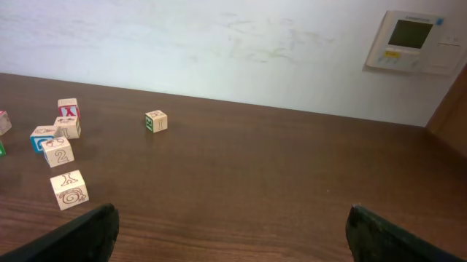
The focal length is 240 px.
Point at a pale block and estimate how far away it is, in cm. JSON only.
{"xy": [59, 156], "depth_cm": 33.5}
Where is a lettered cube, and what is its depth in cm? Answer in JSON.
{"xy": [68, 185], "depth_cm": 27.4}
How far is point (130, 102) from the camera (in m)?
0.545
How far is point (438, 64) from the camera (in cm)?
57.3
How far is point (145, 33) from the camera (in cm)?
55.2
